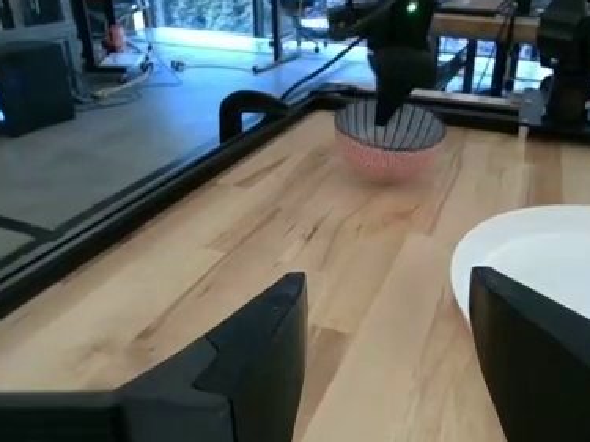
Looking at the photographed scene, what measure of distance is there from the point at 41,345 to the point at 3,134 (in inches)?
127.23

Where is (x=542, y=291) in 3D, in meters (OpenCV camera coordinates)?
(0.181, 0.052, 0.359)

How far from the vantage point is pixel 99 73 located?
4.19 metres

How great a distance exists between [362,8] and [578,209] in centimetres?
28.7

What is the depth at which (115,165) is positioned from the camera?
2694 mm

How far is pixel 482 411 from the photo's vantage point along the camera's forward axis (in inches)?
10.79

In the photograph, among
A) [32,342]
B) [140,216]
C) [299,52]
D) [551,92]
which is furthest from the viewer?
[299,52]

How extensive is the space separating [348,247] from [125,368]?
197 mm

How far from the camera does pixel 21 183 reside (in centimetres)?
250.6

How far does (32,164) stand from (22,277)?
264.4cm

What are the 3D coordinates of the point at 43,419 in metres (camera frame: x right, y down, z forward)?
(-0.018, 0.014, 0.038)

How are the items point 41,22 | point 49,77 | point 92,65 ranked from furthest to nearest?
point 92,65 → point 41,22 → point 49,77

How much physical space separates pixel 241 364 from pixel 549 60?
69.9 cm

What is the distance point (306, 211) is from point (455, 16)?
70.77 inches

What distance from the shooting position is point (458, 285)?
0.36m

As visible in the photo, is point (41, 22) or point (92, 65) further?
point (92, 65)

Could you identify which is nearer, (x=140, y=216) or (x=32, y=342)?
(x=32, y=342)

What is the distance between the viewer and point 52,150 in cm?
291.4

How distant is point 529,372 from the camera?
0.254 ft

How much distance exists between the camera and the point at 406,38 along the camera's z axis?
0.51 meters

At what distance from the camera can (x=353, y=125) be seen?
60.1 cm

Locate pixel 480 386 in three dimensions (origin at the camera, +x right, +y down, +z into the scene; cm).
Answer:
(10.8, 9.6, 29.0)
